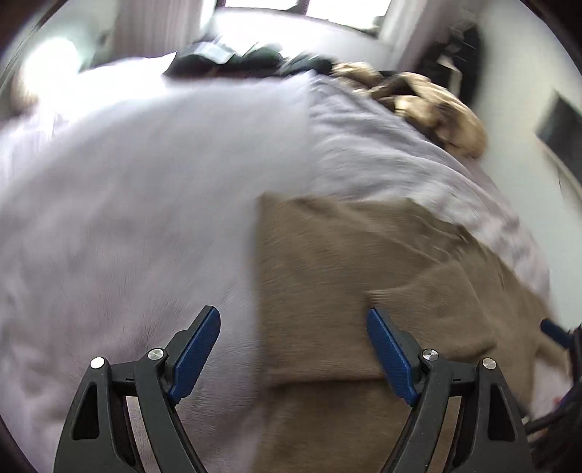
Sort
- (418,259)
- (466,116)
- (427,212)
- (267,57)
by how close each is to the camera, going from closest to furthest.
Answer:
1. (418,259)
2. (427,212)
3. (466,116)
4. (267,57)

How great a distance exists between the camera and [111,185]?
0.174 m

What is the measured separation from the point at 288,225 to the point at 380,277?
3.72 inches

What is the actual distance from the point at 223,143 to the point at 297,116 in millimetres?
176

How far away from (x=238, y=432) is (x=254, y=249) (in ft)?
0.480

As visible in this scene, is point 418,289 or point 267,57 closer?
point 418,289

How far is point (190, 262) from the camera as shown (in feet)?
0.553

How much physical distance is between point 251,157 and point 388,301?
0.733 feet

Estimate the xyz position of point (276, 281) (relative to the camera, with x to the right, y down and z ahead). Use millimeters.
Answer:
(-12, 25, 166)

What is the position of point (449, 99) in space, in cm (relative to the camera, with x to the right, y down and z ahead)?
(47.4, -45.4, 44.6)

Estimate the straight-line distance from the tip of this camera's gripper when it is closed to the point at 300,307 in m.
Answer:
0.028

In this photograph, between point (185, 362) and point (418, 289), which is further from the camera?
point (418, 289)

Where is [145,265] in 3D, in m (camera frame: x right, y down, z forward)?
(-0.118, 0.014, 0.151)

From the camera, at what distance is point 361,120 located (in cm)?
41.1

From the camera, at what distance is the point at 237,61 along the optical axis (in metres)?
0.425

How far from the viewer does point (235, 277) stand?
174 millimetres

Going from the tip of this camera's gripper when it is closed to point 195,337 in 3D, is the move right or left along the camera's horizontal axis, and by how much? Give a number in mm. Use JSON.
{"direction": "left", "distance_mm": 42}

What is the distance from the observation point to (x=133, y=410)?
0.088 m

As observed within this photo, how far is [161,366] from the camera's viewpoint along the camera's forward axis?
64mm

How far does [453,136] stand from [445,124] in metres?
0.041

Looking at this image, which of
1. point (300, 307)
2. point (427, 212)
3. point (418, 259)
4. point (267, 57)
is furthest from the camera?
point (267, 57)

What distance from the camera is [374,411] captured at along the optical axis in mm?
125

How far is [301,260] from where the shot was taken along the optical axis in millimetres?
181

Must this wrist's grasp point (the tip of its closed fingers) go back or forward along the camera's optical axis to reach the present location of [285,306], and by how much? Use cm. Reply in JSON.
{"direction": "forward", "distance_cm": 2.5}

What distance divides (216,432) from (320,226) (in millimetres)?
191

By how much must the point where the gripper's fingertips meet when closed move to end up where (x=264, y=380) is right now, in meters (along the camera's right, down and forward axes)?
(-0.018, 0.051, -0.003)

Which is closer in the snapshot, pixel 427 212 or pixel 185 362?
pixel 185 362
